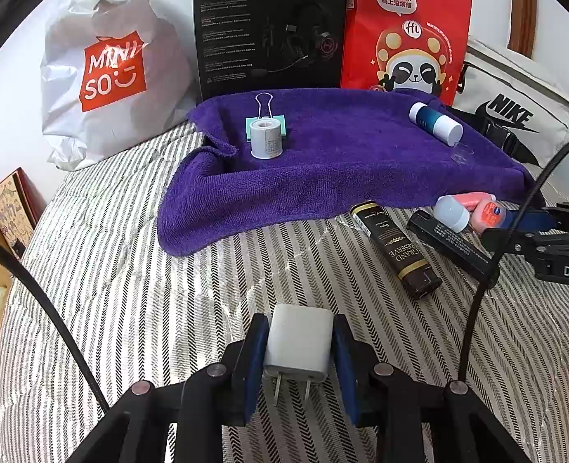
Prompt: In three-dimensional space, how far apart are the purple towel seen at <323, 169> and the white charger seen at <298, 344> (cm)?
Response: 10.6 centimeters.

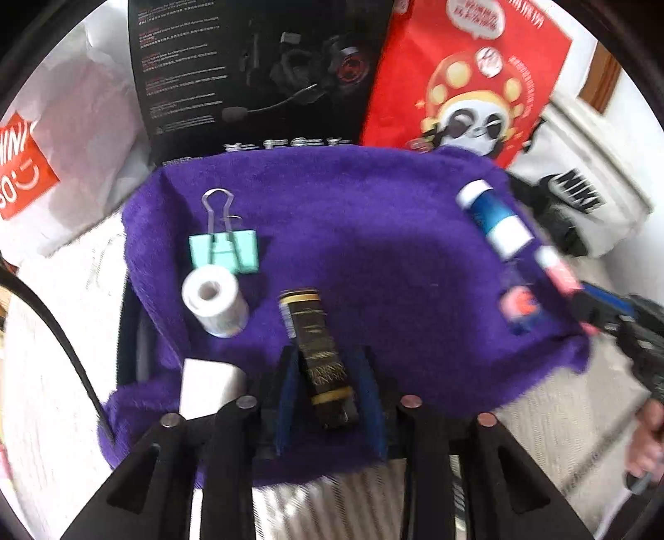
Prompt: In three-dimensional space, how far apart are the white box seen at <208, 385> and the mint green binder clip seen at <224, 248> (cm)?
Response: 8.3 centimeters.

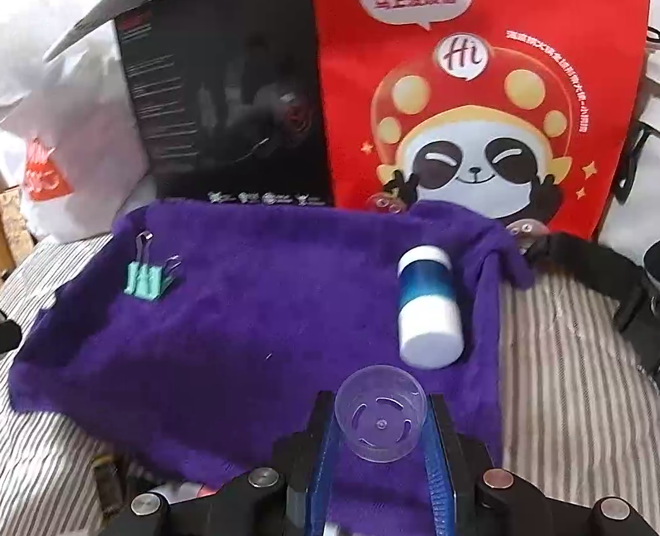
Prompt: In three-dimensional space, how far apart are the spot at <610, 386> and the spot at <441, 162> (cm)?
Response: 19.7 centimeters.

